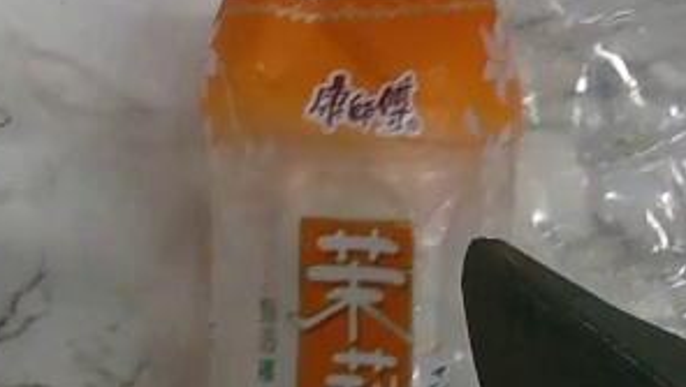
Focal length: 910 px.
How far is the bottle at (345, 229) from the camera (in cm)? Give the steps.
Real size: about 5.5 cm
Edge pixels: (213, 229), (501, 230)
Apparent size = sqrt((501 - 213)^2 + (230 - 229)^2) = 288 px
Depth = focal length * real size / apparent size = 910 * 5.5 / 288 = 17.4 cm
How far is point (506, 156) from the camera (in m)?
0.172
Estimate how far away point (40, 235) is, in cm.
20.5
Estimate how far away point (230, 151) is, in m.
0.171
